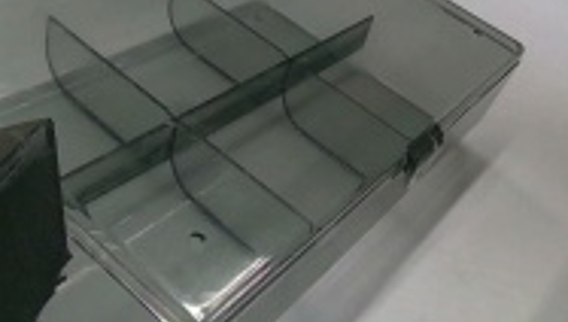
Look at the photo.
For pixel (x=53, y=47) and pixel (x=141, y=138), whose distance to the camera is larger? pixel (x=53, y=47)
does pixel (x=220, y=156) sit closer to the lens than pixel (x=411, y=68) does Yes.
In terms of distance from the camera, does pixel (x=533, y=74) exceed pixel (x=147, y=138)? Yes.
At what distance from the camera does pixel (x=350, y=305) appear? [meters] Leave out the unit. 0.20
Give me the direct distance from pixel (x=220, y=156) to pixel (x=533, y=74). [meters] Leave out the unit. 0.20
